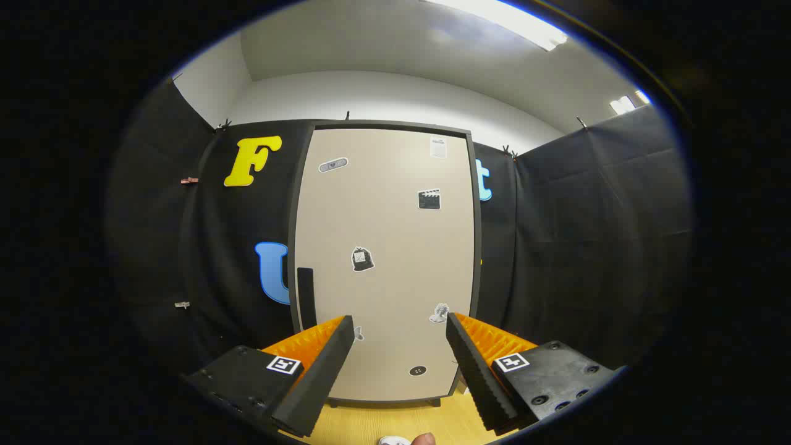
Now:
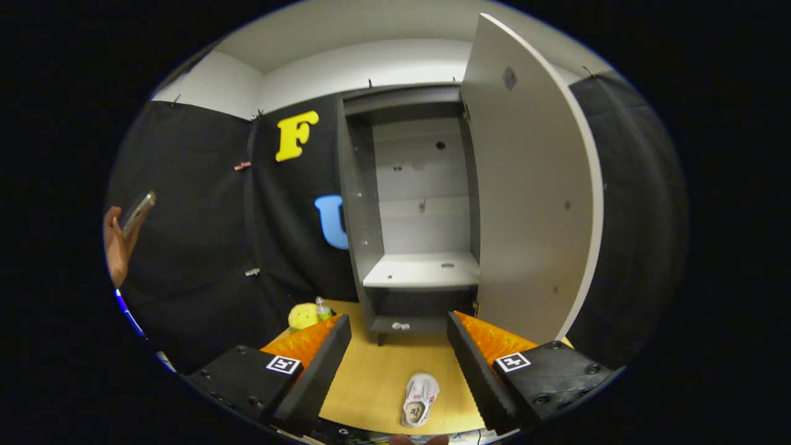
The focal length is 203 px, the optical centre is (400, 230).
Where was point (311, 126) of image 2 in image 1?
[271, 153]
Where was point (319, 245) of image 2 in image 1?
[256, 293]
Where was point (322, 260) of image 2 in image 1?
[257, 310]
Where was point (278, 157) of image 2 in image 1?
[227, 181]
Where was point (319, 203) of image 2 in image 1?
[261, 248]
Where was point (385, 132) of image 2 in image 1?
hidden
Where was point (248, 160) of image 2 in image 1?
[197, 176]
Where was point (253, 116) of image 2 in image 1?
[219, 125]
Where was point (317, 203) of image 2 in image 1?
[259, 247]
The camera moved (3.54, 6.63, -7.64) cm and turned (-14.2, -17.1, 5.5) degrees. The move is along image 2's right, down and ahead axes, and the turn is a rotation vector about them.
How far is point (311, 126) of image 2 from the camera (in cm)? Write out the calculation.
Same point in image 1: (271, 153)
Lens distortion: too large to triangulate
Depth by eye ≈ 79.4 cm
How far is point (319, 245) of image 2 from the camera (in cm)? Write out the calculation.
Same point in image 1: (256, 293)
Lens distortion: too large to triangulate
Depth by eye ≈ 89.5 cm
